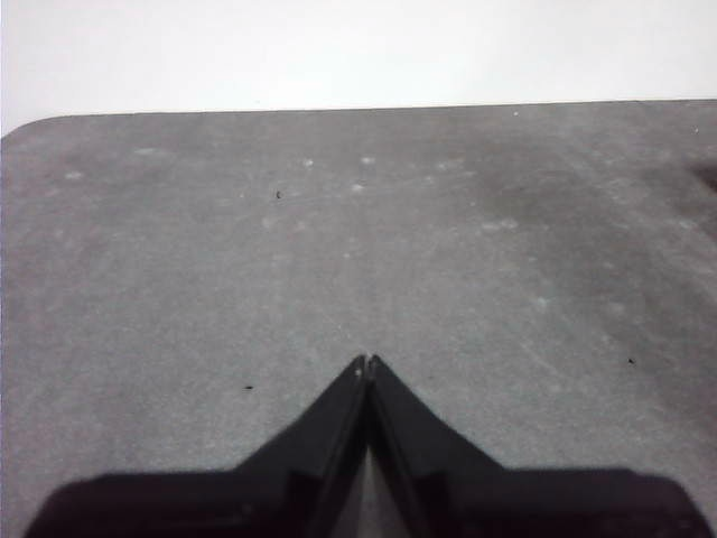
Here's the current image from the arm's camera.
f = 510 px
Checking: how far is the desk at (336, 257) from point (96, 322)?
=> ~16.7 centimetres
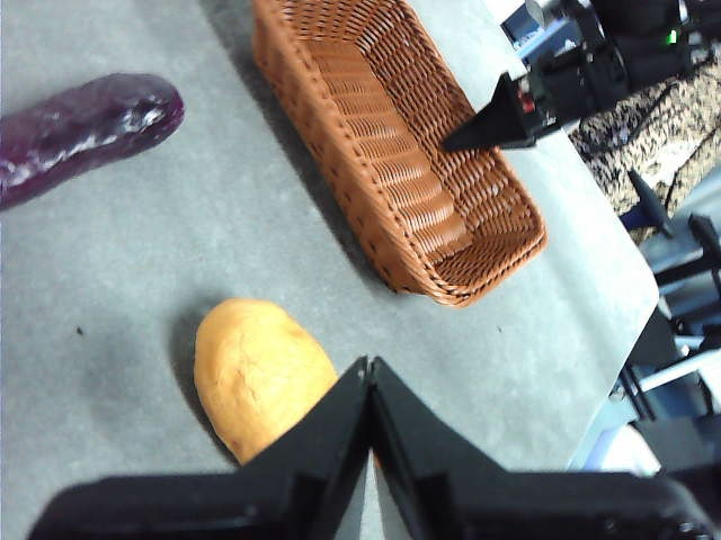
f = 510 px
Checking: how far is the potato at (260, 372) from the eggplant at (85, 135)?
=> ~14.4 centimetres
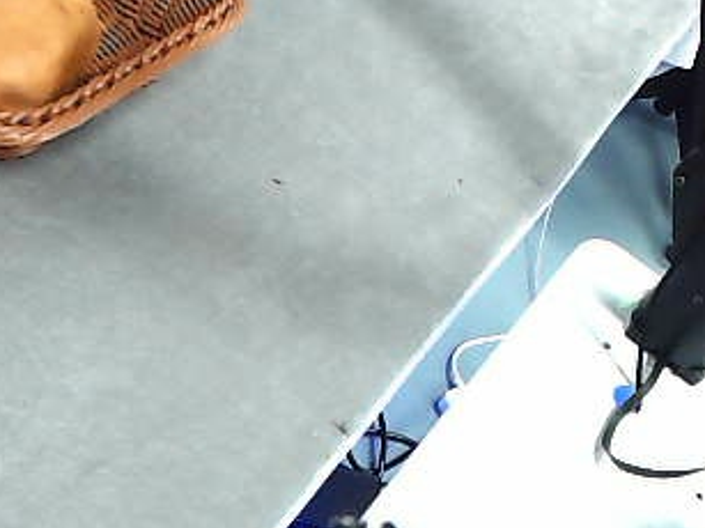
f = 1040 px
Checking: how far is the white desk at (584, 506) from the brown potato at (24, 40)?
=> ~37.8 centimetres
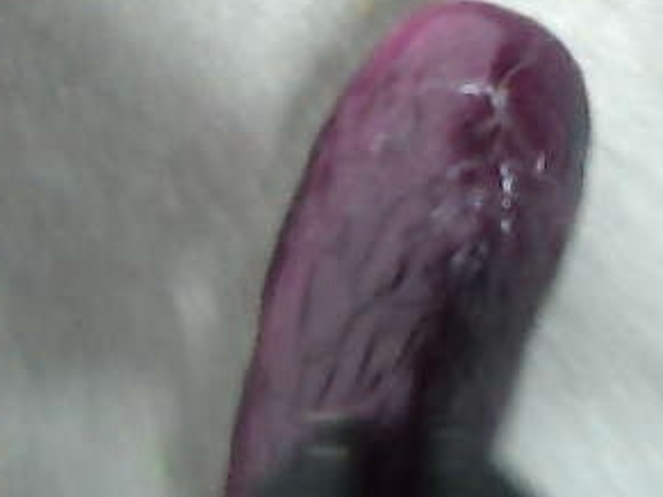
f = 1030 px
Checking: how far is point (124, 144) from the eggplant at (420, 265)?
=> ~7.3 centimetres
